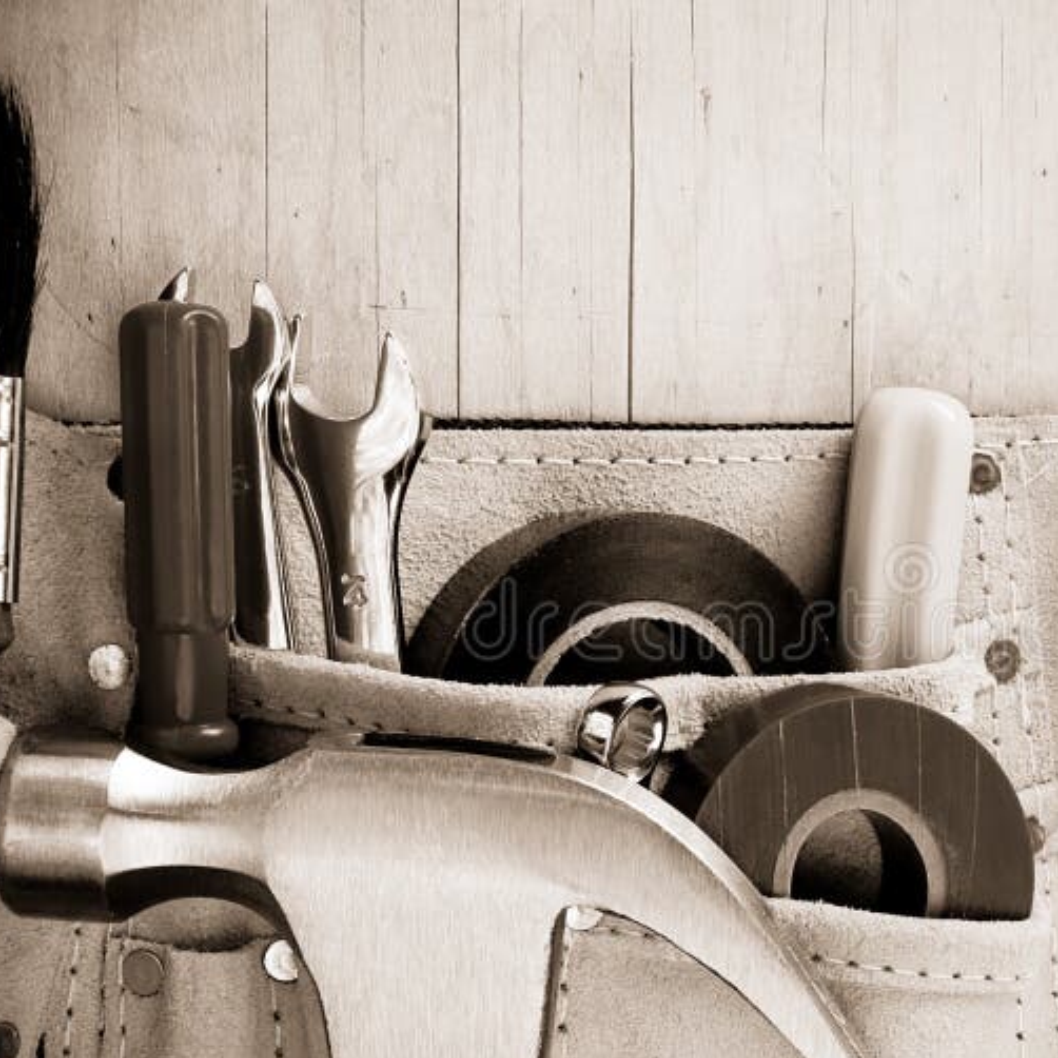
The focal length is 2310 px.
1. At what distance from the camera does the open-end wrench located at (256, 475) appear? In metres, please.
0.328 meters
